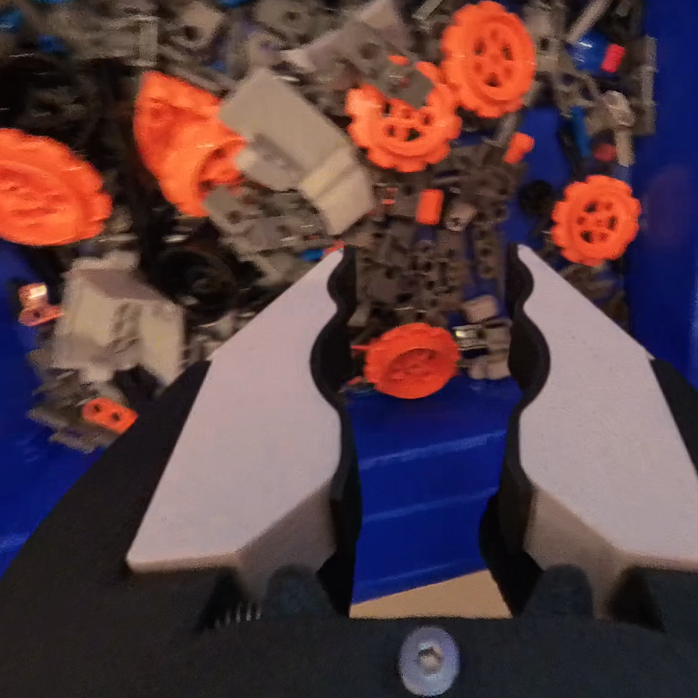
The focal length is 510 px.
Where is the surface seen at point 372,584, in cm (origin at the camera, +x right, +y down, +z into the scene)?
(0.9, 7.2, 16.6)

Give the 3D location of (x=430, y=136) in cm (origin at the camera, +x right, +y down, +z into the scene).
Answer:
(3.1, -7.8, 17.9)

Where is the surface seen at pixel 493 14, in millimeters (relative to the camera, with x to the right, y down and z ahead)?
(53, -122, 170)

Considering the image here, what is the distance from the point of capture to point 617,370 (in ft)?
0.276

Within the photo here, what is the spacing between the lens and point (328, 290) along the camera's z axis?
114 mm

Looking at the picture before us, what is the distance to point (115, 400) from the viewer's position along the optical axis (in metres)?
0.231

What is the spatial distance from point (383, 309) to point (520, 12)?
0.132 m

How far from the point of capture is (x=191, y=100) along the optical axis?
0.170 meters

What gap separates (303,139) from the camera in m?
0.176

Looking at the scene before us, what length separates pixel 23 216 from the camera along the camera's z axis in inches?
6.99

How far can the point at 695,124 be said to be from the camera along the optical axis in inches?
6.62

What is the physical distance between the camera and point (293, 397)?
88 millimetres

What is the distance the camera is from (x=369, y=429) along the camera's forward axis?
223 millimetres
